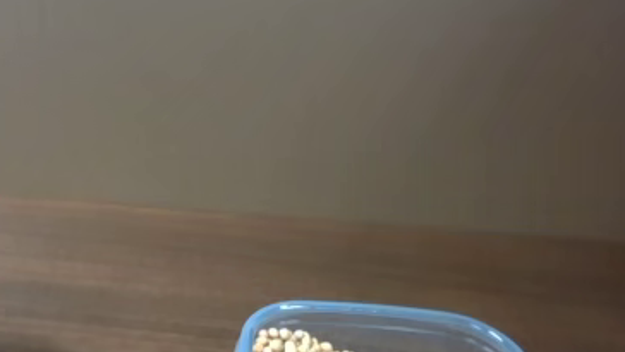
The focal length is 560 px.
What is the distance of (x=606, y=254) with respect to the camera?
65.0 centimetres

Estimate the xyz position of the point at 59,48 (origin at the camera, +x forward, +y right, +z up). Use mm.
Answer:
(546, -257, 131)

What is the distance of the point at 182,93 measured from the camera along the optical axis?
0.575 m

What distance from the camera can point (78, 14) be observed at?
53.6 cm

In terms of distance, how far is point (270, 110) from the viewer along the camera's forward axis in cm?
59.2

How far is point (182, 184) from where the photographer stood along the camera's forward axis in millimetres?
611

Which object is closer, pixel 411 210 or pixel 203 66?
pixel 203 66

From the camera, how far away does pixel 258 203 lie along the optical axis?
62.8cm

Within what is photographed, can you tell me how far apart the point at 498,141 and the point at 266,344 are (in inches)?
16.21

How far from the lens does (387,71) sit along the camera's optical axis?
590 millimetres

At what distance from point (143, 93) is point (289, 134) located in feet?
0.523

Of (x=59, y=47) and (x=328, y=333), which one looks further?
(x=59, y=47)

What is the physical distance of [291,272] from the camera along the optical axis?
518mm

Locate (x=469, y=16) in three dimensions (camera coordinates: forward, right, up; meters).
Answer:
(0.579, 0.146, 0.151)

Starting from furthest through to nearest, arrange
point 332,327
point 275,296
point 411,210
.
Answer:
1. point 411,210
2. point 275,296
3. point 332,327

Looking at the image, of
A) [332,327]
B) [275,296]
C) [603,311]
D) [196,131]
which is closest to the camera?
[332,327]

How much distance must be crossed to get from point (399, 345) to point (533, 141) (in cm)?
36.4

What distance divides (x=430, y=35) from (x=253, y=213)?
257mm

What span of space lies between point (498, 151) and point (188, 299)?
0.371 metres

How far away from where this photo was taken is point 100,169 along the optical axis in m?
0.595

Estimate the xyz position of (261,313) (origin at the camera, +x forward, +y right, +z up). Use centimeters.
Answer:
(32.3, -3.0, -8.1)

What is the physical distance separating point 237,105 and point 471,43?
0.236 m

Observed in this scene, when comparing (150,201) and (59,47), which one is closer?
(59,47)
